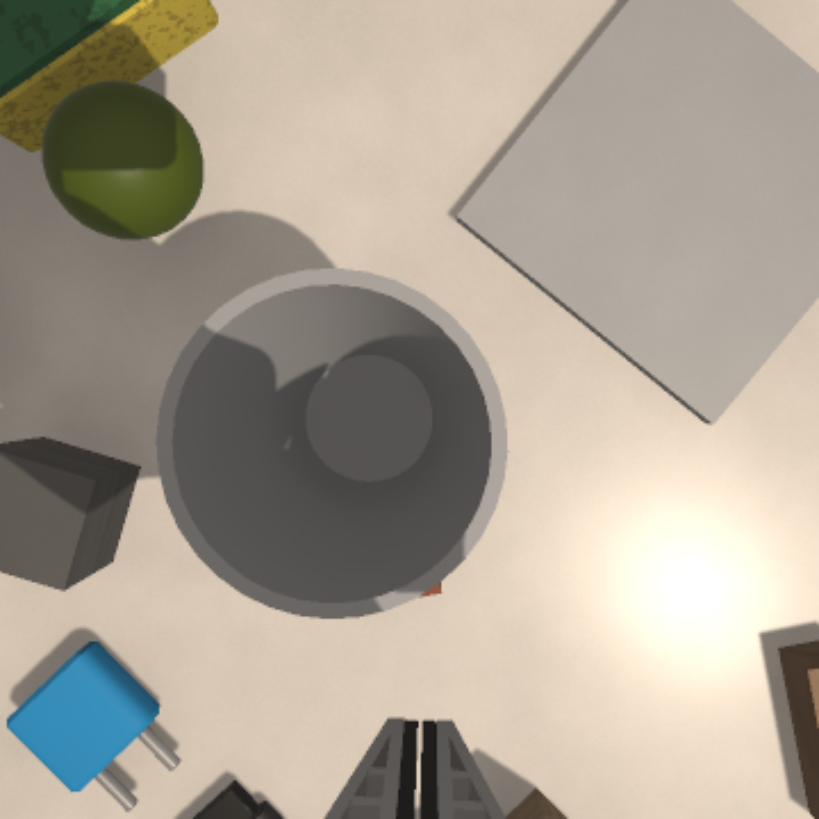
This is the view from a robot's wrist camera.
The tile seen at (690, 194): nearer than 10 centimetres to the end effector's fingertips?
(A) Yes
(B) No
Answer:
B
Right or left: which way to slide the gripper toward the cube seen at (46, 510)?
(A) left
(B) right
Answer:
A
The ball: how do the jaws need to move on all three axes to get there?
(A) right 7.8 centimetres / up 11.9 centimetres / forward 6.4 centimetres
(B) right 7.8 centimetres / down 11.9 centimetres / forward 6.4 centimetres
(C) left 7.8 centimetres / down 11.9 centimetres / forward 6.4 centimetres
(D) left 7.8 centimetres / up 11.9 centimetres / forward 6.4 centimetres
Answer:
D
So if I just push forward from here, do I pass within 3 centimetres of pixel (394, 442)?
(A) No
(B) Yes
Answer:
A
